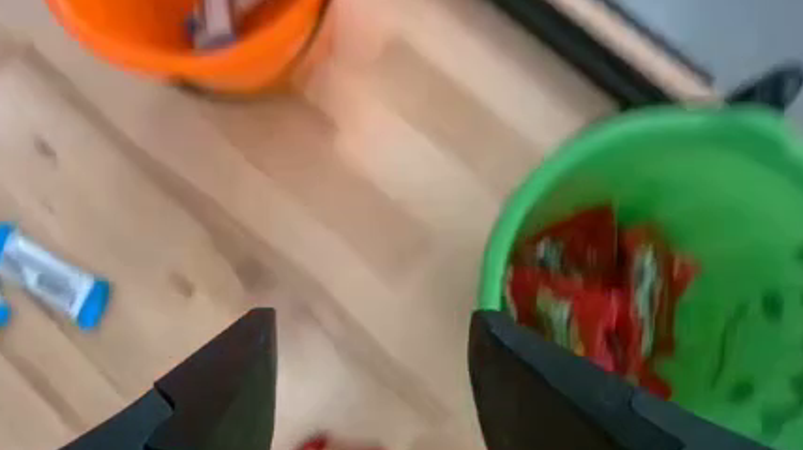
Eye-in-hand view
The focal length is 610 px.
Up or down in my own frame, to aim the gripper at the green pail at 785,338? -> Go down.
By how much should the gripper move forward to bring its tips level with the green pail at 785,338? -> Roughly 6.2 in.
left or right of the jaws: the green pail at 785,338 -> My answer: right.
